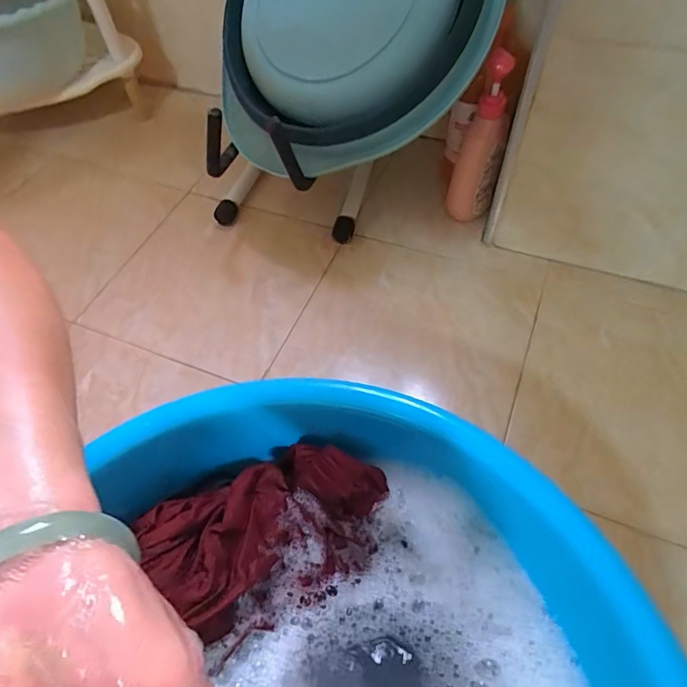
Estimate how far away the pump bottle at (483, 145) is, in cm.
66.1
